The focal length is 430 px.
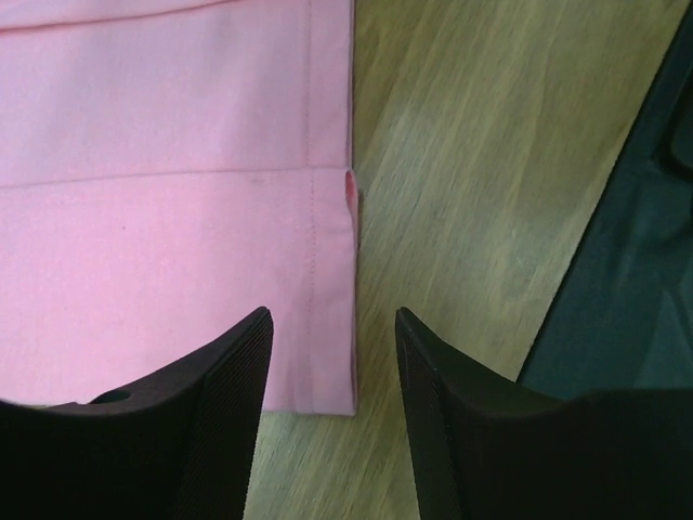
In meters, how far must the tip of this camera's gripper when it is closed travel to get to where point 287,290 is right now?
0.04

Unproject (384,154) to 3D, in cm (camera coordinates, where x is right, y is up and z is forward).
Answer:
(1.5, 4.7, 17.9)

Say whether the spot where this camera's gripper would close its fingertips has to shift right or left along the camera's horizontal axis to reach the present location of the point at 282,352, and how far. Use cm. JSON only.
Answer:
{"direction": "left", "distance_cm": 2.2}

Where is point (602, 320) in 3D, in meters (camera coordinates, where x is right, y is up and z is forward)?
(0.100, -0.021, 0.166)

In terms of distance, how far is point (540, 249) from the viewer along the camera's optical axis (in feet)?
0.56

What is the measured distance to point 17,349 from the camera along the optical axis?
19.2 centimetres

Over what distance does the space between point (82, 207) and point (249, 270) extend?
8.4cm

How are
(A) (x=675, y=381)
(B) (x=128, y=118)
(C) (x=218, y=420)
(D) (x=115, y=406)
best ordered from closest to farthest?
1. (D) (x=115, y=406)
2. (C) (x=218, y=420)
3. (A) (x=675, y=381)
4. (B) (x=128, y=118)

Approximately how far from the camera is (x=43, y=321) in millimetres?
191

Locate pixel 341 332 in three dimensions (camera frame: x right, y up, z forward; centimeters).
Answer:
(-0.3, -2.7, 17.6)

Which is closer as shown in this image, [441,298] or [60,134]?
[441,298]

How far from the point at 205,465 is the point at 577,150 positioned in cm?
17.2

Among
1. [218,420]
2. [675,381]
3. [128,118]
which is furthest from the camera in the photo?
[128,118]

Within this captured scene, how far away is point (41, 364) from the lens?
0.19 meters

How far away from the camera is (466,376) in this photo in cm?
8.7

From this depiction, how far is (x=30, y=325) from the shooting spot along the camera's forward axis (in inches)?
7.55

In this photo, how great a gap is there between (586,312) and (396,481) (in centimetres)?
10.2

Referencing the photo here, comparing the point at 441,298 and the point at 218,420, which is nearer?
the point at 218,420

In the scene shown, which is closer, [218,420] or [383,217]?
[218,420]

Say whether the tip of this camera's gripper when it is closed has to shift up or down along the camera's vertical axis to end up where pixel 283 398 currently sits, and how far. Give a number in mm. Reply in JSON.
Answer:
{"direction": "down", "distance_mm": 39}

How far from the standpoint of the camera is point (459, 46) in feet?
0.58

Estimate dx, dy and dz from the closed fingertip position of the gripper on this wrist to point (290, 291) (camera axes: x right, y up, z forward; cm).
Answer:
(-1.9, 0.5, 3.0)

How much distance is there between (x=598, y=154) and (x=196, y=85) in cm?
17.4

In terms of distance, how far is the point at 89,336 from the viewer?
18.9 centimetres

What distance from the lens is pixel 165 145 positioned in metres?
0.19

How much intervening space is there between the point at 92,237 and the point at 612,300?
223 mm

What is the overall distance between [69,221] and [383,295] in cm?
14.6
